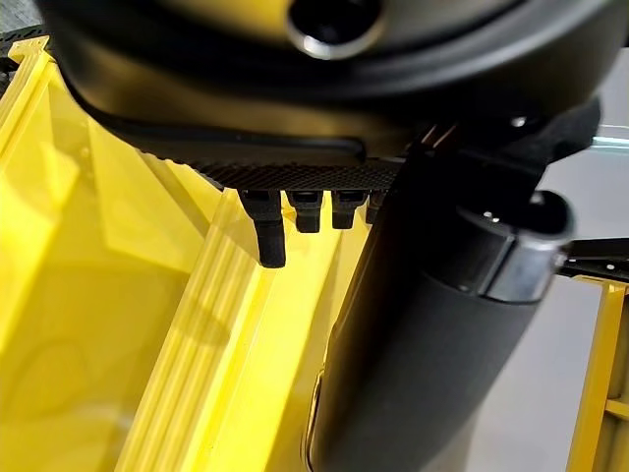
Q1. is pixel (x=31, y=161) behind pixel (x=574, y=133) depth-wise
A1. Yes.

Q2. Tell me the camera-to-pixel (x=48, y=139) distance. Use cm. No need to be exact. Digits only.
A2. 38

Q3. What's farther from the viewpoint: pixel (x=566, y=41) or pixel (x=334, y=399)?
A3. pixel (x=334, y=399)

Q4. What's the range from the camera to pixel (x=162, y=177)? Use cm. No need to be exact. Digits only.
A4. 50

